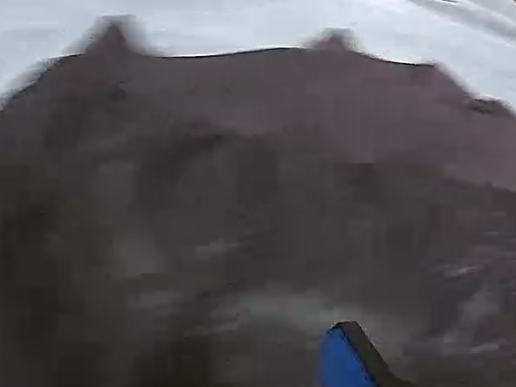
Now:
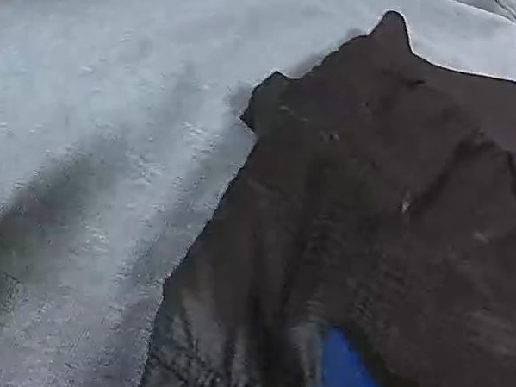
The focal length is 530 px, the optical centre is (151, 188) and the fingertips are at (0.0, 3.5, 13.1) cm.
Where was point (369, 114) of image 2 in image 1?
[49, 148]
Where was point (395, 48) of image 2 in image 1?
[115, 57]
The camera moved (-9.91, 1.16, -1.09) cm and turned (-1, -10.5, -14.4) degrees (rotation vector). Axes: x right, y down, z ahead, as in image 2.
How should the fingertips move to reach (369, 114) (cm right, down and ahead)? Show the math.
Same point in image 1: (49, 148)
Lens distortion: too large to triangulate
Estimated depth ~ 22.2 cm
Right of the camera ~ 9.8 cm
Down from the camera ~ -3.3 cm
From the fingertips = (right, down, depth) - fingertips = (9.8, -3.3, 22.2) - (0.0, 3.5, 13.1) = (9.8, -6.8, 9.1) cm
Between the fingers? no
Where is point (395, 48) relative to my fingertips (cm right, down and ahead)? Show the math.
Same point in image 1: (115, 57)
Lens distortion: too large to triangulate
Estimated depth ~ 29.5 cm
Right of the camera ~ 15.1 cm
Down from the camera ~ -8.7 cm
From the fingertips = (right, down, depth) - fingertips = (15.1, -8.7, 29.5) - (0.0, 3.5, 13.1) = (15.1, -12.2, 16.4) cm
Between the fingers? no
